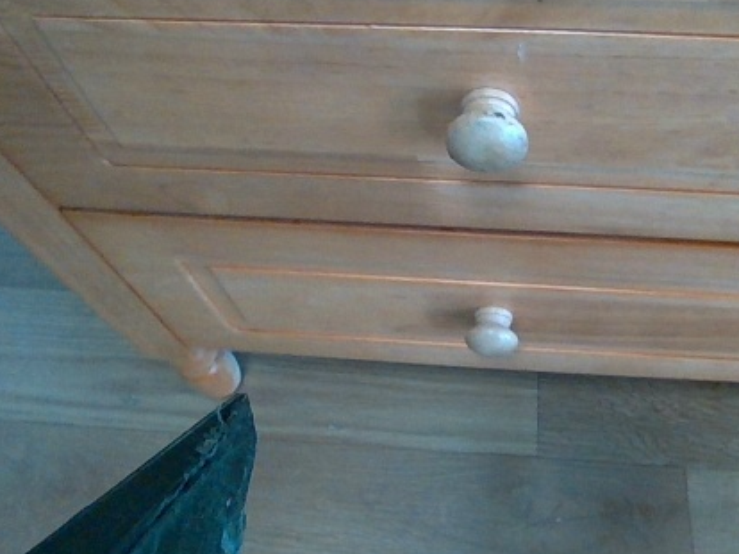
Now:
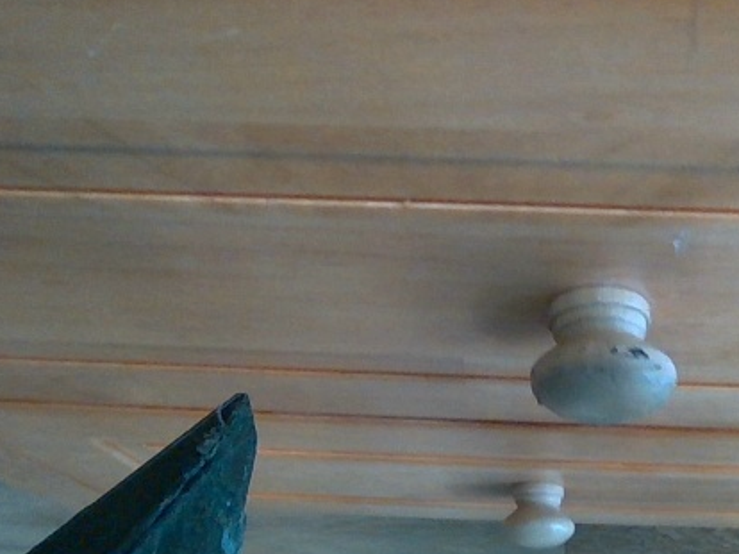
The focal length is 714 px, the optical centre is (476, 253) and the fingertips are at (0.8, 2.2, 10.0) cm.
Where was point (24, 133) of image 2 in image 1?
out of view
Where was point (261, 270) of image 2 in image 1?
[295, 78]
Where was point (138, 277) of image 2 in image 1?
[225, 86]
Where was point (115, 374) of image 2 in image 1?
[201, 180]
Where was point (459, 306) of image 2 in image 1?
[409, 108]
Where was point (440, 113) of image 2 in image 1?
out of view
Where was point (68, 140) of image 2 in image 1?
out of view
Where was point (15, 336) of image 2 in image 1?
[143, 143]
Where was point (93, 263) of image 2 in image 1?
[201, 74]
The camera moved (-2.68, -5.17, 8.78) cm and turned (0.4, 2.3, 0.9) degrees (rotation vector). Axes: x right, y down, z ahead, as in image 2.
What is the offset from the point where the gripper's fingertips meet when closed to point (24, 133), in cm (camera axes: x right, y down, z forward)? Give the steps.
Match in image 1: out of view, so can't triangulate
Depth ≈ 8.9 cm
Right of the camera = (x − centre x) × depth ÷ focal length = (24 − 476) × 8.9 ÷ 714 = -5.6 cm
Down from the camera = (y − centre y) × depth ÷ focal length = (133 − 253) × 8.9 ÷ 714 = -1.5 cm
Offset = (right, down, depth) − fingertips = (-5.6, -1.5, 8.9) − (0.8, 2.2, 10.0) = (-6.4, -3.7, -1.1) cm
Between the fingers? no
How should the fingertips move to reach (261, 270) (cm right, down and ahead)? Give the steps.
Match in image 1: (295, 78)
Lens distortion: small
Without the rotation = (295, 78) rotated by (-0.4, -2.3, -0.9) degrees = (262, 84)
Parallax in y = 84 − 270 = -186 px
Pixels from centre = 84 − 253 = -169 px
Depth = (focal length × move down − pixels from centre × move ahead) ÷ parallax = (714 × (-5.17) − (-169) × 8.78) ÷ (-186) = (-3691.38 − (-1483.82)) ÷ (-186) = -2207.56 ÷ (-186) = 11.9 cm
Right of the camera = (x − centre x) × depth ÷ focal length = (261 − 476) × 11.9 ÷ 714 = -3.6 cm
Down from the camera = (y − centre y) × depth ÷ focal length = (270 − 253) × 11.9 ÷ 714 = 0.3 cm
Offset = (right, down, depth) − fingertips = (-3.6, 0.3, 11.9) − (0.8, 2.2, 10.0) = (-4.4, -1.9, 1.9) cm
Between the fingers? no
